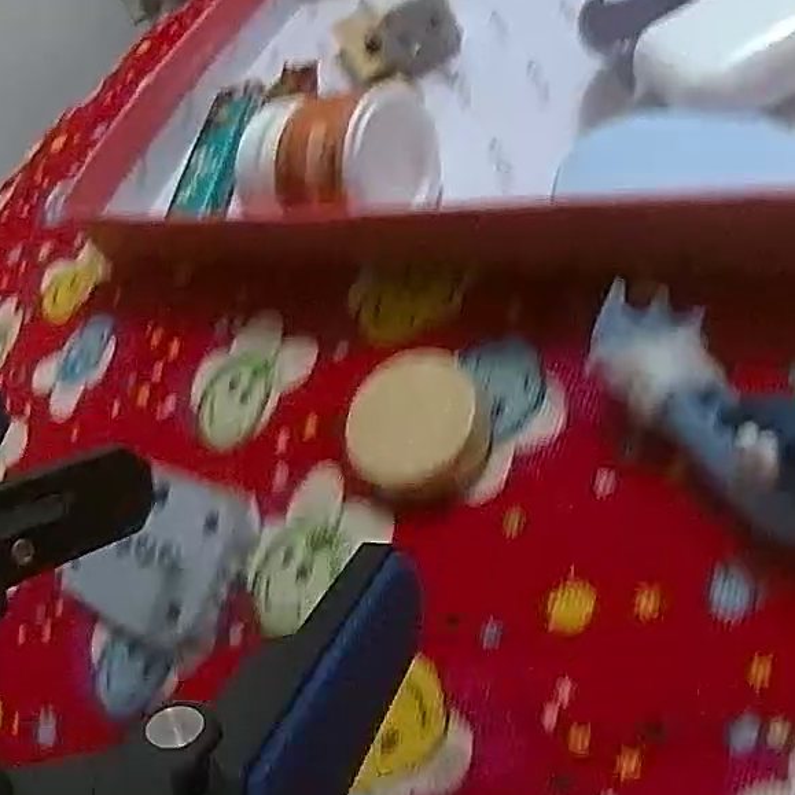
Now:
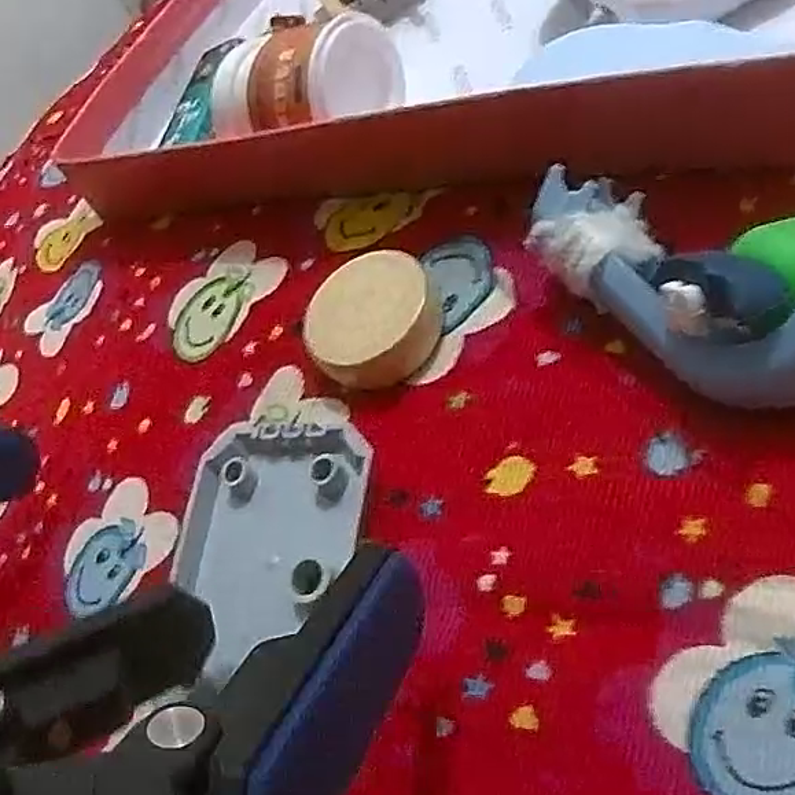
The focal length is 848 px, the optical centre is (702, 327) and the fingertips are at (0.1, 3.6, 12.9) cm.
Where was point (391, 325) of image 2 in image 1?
[440, 441]
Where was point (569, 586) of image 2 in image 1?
[634, 725]
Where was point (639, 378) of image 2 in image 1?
[701, 510]
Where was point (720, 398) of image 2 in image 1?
[786, 541]
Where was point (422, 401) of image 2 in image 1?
[473, 520]
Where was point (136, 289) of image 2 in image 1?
[153, 354]
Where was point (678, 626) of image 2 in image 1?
[746, 768]
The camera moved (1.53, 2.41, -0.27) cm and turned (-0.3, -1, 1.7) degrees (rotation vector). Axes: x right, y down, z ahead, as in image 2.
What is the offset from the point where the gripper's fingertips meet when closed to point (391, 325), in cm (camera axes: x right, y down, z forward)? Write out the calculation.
Same point in image 1: (440, 441)
Lens distortion: small
With the camera's turn undone = (440, 441) rotated by (0.3, 1, -1.7) degrees = (460, 443)
Shift in y = 443 - 325 = 118 px
Pixels from centre = 443 - 327 = 116 px
Depth = (focal length * move down - pixels from centre * move ahead) / shift = (848 * 2.41 - 116 * (-0.27)) / 118 = (2043.68 - (-31.32)) / 118 = 2075 / 118 = 17.6 cm
Right of the camera ≈ -6.7 cm
Down from the camera ≈ 0.0 cm
From the fingertips = (right, down, depth) - fingertips = (-6.7, 0.0, 17.6) - (0.1, 3.6, 12.9) = (-6.8, -3.6, 4.7) cm
Between the fingers? no
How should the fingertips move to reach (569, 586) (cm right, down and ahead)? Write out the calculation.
Same point in image 1: (634, 725)
Lens distortion: too large to triangulate
Depth ≈ 13.7 cm
Right of the camera ≈ -2.2 cm
Down from the camera ≈ 4.4 cm
From the fingertips = (right, down, depth) - fingertips = (-2.2, 4.4, 13.7) - (0.1, 3.6, 12.9) = (-2.3, 0.8, 0.8) cm
Between the fingers? maybe
